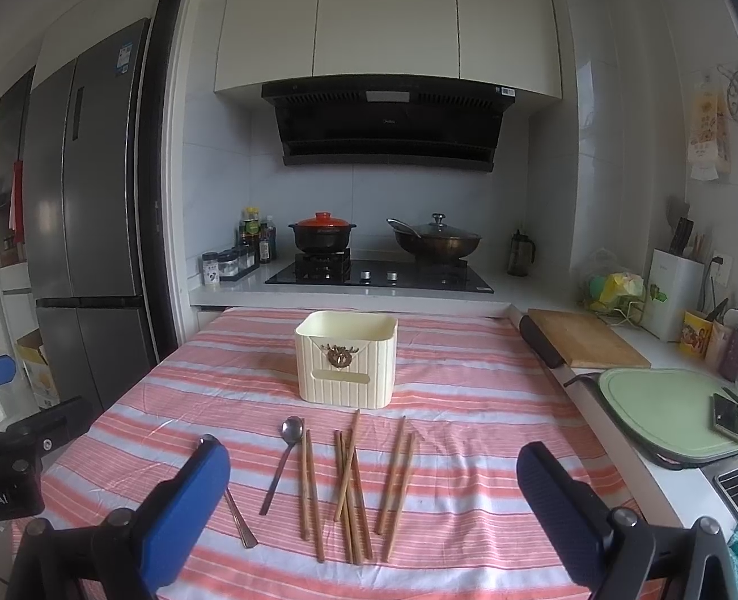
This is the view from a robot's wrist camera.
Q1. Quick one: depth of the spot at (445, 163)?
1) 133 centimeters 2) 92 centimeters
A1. 1)

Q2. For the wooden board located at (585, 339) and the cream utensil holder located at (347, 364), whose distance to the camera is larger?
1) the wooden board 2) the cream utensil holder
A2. 1)

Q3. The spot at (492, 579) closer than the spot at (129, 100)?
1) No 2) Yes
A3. 2)

